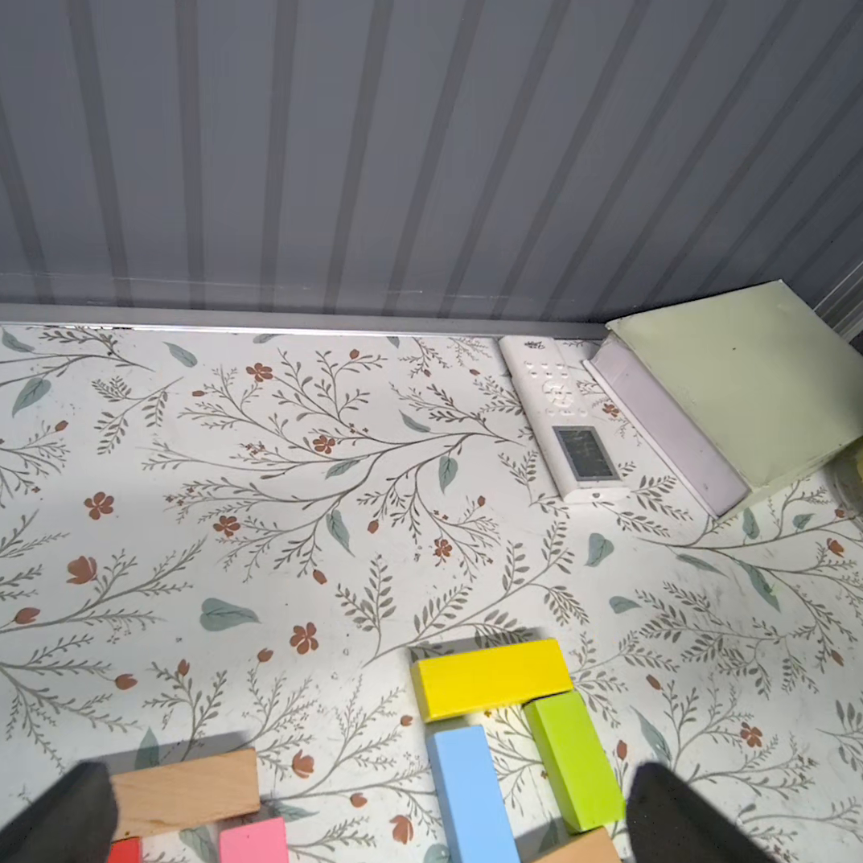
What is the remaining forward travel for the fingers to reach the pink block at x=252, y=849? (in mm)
The pink block at x=252, y=849: 79 mm.
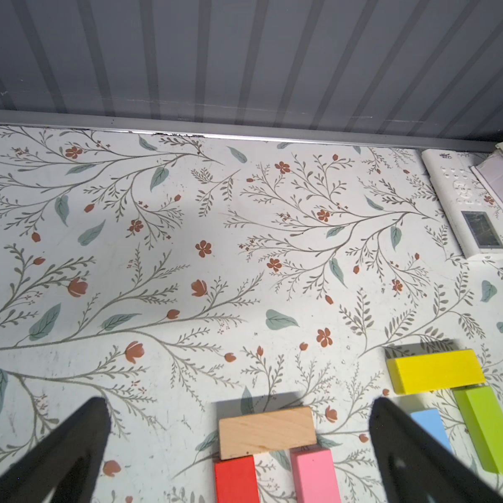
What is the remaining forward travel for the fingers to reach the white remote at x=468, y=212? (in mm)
The white remote at x=468, y=212: 273 mm.
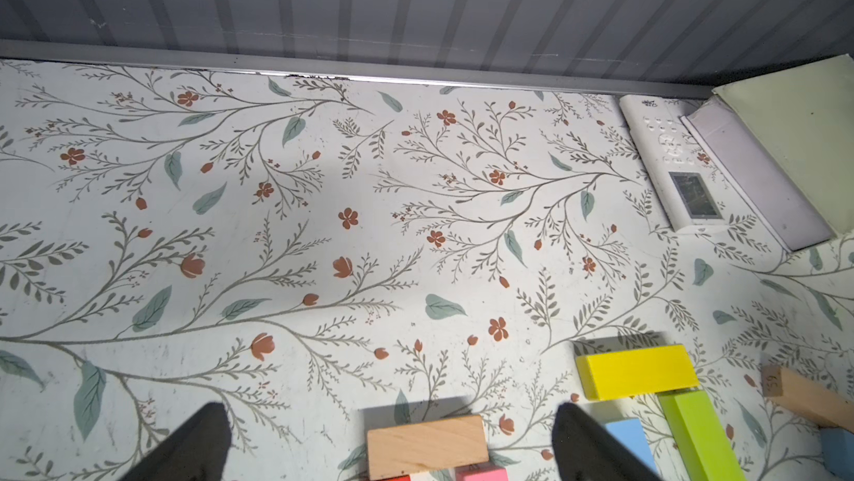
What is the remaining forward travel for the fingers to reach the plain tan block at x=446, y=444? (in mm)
The plain tan block at x=446, y=444: 73 mm.
